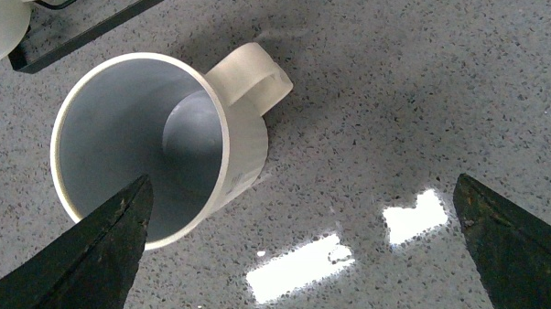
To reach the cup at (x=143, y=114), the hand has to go left.
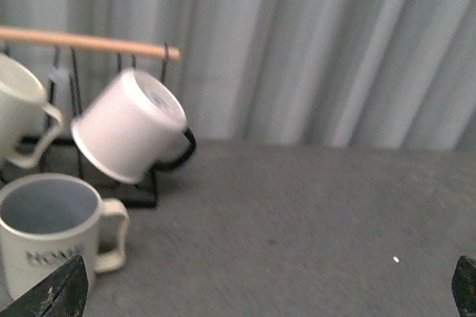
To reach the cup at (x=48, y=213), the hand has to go left.
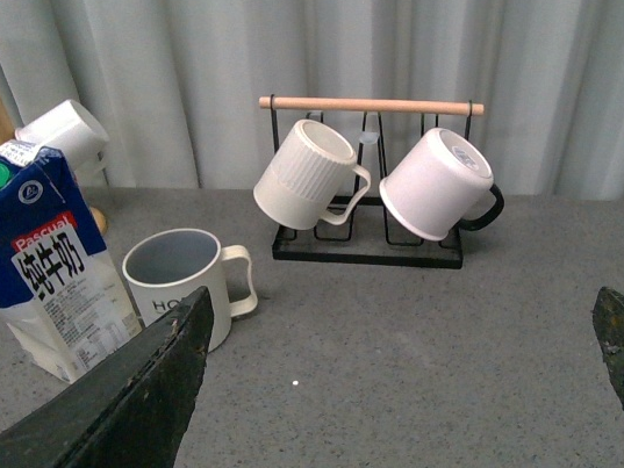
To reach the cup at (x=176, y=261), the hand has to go left.
